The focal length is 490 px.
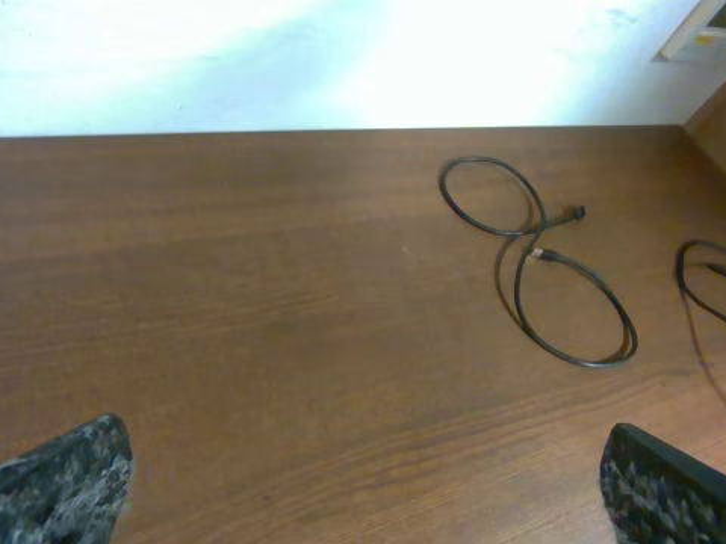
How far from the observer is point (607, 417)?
0.492 meters

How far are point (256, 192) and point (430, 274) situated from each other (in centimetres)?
20.9

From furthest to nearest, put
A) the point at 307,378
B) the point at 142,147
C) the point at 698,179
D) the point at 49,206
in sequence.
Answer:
the point at 698,179 > the point at 142,147 > the point at 49,206 > the point at 307,378

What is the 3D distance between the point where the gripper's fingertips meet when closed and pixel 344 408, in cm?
34.0

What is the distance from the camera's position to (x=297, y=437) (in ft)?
1.310

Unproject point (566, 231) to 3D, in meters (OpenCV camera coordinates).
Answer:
(0.271, -0.053, 0.645)

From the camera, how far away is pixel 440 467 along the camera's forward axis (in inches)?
16.41

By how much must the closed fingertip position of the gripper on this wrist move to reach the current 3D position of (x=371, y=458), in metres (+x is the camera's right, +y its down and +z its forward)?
(0.005, 0.121, 0.311)

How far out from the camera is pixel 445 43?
0.577 metres

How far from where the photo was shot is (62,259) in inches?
17.01

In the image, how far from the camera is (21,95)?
0.461 m

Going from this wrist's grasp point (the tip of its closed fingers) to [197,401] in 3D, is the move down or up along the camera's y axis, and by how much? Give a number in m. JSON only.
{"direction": "down", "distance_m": 0.069}

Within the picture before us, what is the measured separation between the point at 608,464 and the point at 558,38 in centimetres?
67.2

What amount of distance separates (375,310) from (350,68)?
0.928 ft

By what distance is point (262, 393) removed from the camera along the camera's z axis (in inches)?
16.23

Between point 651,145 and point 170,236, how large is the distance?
81.4 cm

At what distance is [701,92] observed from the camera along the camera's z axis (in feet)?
2.836

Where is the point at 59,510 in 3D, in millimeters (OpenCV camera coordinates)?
(-45, 36, 74)

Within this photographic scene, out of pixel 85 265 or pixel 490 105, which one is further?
pixel 490 105

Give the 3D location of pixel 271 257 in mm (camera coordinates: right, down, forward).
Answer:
(-91, -14, 493)

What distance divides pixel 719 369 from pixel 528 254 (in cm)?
26.8

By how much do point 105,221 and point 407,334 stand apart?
12.08 inches

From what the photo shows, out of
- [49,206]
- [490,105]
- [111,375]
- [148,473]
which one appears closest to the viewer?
[148,473]

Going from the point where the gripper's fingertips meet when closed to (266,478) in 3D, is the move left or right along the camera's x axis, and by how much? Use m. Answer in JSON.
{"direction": "left", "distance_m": 0.075}

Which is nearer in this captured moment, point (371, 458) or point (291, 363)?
point (371, 458)

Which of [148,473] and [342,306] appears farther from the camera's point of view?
[342,306]

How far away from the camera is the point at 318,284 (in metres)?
0.491
